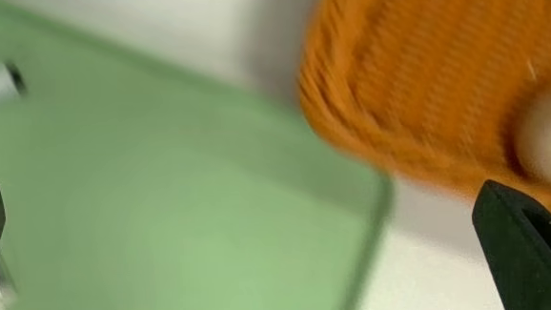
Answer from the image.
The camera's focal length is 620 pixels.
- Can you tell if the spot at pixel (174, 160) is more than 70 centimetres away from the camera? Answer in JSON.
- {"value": false}
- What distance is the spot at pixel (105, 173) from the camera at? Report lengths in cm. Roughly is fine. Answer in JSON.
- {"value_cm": 34}
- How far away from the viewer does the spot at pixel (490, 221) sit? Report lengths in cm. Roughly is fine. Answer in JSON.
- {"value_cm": 12}
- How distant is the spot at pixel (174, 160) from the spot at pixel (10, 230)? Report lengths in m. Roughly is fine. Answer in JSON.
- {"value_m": 0.10}
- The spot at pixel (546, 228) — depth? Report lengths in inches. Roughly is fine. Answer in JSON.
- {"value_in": 4}
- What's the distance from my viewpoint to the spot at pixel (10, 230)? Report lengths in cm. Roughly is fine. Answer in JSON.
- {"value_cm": 32}
